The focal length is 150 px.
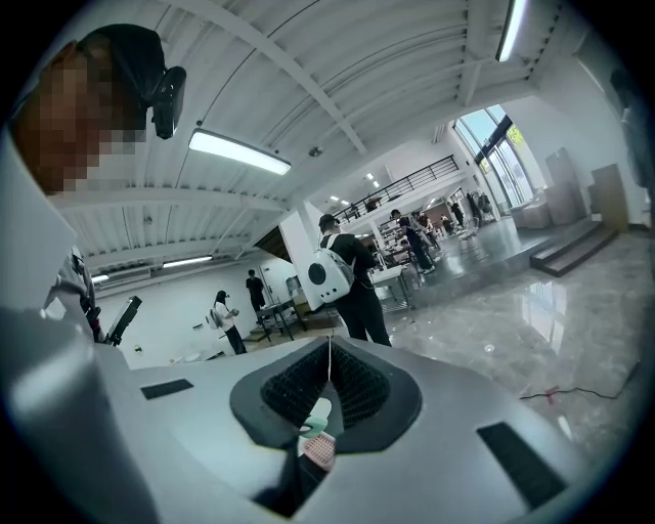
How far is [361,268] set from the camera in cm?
129.4

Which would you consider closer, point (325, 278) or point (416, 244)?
point (325, 278)

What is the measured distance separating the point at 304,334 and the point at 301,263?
1.638 meters

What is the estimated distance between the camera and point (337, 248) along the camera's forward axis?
4.038 ft

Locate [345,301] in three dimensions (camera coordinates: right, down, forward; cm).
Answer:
(14.5, 35.5, 130.9)

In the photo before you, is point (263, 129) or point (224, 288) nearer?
point (263, 129)

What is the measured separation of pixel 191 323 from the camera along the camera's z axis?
10.480 feet

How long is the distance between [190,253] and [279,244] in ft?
7.850

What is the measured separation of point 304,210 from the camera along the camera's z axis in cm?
293.4

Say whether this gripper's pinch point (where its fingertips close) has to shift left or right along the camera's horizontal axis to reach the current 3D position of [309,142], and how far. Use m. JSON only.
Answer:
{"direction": "left", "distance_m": 0.253}

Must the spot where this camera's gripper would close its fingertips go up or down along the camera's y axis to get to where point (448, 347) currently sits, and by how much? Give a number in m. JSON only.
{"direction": "down", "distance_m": 0.847}

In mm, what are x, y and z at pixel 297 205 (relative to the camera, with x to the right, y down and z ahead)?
(-626, -1105, 2976)

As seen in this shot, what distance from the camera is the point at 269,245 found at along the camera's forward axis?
442.3cm

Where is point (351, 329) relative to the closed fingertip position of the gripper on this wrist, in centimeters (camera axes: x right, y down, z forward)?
(23.0, 61.7, 132.3)

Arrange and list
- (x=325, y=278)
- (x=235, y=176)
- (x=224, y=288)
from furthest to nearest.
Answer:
(x=224, y=288) → (x=235, y=176) → (x=325, y=278)

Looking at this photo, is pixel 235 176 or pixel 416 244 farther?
pixel 416 244

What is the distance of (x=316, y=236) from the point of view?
2932 millimetres

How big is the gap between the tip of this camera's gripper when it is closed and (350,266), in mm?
1120

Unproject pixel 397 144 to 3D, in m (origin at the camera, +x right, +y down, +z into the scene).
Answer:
(1.083, -1.816, 1.987)

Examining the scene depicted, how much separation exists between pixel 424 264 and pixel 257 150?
11.082 feet

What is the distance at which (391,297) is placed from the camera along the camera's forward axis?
2.561 meters

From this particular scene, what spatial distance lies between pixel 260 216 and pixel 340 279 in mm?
2957

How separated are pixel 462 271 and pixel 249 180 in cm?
371.2

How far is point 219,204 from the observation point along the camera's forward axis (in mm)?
1956

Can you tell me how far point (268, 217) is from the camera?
11.108 ft

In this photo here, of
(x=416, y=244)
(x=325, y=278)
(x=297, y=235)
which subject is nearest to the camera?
(x=325, y=278)

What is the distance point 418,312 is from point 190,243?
4.652 meters
